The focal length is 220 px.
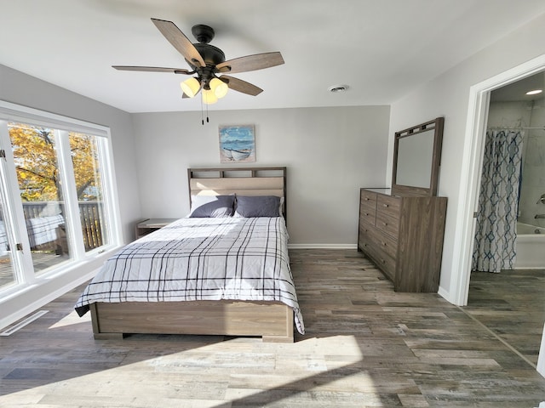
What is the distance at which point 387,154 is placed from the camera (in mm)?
3652

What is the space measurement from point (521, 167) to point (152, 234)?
451 centimetres

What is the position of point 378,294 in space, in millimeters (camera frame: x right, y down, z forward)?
(1166, 997, 2465)

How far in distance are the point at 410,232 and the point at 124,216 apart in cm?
405

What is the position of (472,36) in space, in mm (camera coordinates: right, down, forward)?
(1537, -1288, 1725)

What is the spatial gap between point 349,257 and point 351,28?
289 centimetres

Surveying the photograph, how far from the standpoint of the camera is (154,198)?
3.97 meters

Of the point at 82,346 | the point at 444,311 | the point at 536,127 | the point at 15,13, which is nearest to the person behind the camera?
the point at 15,13

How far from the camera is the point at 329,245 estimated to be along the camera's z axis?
3.90 metres

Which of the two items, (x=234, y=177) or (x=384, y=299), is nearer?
(x=384, y=299)

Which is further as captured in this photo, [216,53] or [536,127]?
[536,127]

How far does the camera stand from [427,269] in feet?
8.07

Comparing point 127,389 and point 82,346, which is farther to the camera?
point 82,346

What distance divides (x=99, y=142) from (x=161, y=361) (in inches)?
123

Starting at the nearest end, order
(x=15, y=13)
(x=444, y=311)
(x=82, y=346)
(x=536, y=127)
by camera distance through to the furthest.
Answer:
(x=15, y=13) → (x=82, y=346) → (x=444, y=311) → (x=536, y=127)

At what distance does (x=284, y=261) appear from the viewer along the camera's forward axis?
6.17 feet

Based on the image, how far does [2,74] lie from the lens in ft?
6.61

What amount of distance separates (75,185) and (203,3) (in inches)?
108

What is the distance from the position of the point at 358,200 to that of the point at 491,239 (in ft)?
5.66

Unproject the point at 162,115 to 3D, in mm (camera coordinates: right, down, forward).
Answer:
(-1841, -1485, 3740)

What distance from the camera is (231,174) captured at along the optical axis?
149 inches

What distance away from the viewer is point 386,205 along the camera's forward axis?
109 inches

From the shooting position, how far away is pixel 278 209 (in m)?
3.38
